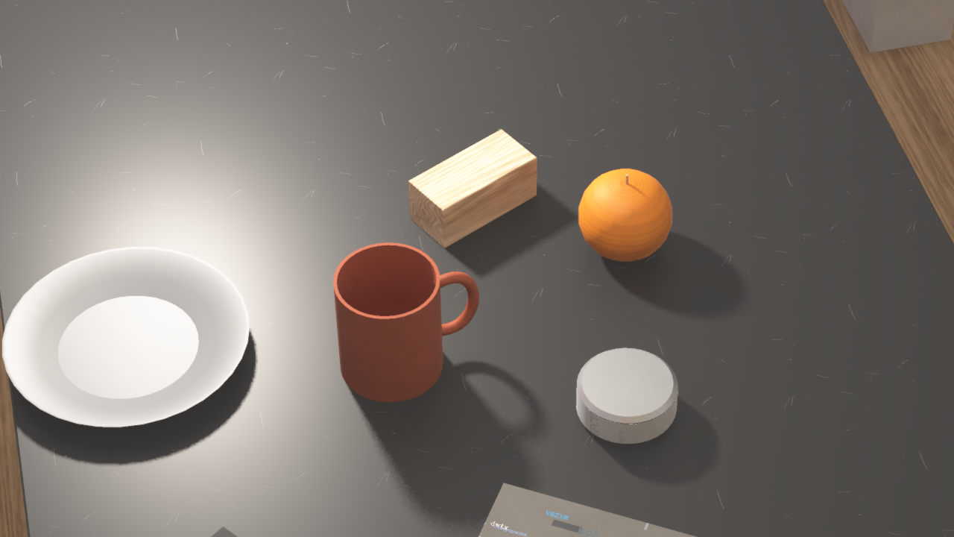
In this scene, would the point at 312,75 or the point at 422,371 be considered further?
the point at 312,75

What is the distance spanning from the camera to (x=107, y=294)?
207.6 cm

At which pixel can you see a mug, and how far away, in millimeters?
(399, 341), 1936 millimeters

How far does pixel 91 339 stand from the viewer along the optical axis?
2.040m

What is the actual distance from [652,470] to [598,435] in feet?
0.181

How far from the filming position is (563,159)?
7.219 ft

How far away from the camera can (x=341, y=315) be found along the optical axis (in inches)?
76.46

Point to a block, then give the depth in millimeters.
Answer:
[472,188], 2104 millimeters

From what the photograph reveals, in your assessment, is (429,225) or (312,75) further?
(312,75)

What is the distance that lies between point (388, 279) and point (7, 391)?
138.6 centimetres

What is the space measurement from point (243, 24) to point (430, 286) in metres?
0.489

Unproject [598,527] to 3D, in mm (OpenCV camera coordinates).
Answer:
(95, 203, 1826)

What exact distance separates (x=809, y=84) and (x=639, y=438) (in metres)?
0.497

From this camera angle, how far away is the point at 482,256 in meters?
2.111

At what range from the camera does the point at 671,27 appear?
7.662ft

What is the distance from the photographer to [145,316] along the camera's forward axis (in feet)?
6.754

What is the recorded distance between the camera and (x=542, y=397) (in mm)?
1990

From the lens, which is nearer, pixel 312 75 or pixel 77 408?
pixel 77 408

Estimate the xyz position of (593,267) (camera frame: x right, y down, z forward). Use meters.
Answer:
(0.105, -0.001, 2.099)
